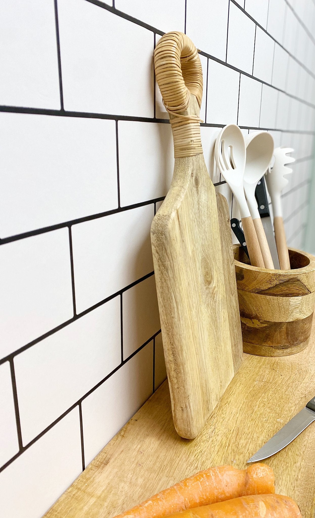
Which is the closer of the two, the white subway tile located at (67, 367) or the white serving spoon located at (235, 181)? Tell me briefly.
Pretty sure it's the white subway tile.
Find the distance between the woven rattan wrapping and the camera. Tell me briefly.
Close to 438 mm.
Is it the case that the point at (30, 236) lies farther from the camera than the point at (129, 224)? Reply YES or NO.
NO.
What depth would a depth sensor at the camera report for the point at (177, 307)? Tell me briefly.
I'd estimate 435 mm.
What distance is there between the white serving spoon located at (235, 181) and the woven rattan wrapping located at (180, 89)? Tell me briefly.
That's roughly 207 mm.
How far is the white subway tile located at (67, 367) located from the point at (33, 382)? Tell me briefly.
Close to 37 mm.
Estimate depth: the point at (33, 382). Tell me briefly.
364 mm.
